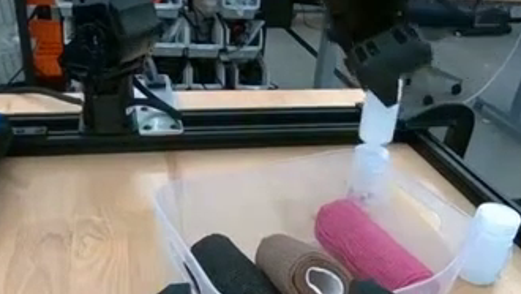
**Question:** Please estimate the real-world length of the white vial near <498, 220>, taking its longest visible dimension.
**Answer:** Around 6.7 centimetres, longest side.

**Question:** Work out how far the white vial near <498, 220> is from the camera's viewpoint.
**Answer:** It's 38.8 centimetres away.

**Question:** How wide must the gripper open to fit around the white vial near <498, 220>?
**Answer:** The white vial near <498, 220>: about 3.1 centimetres.

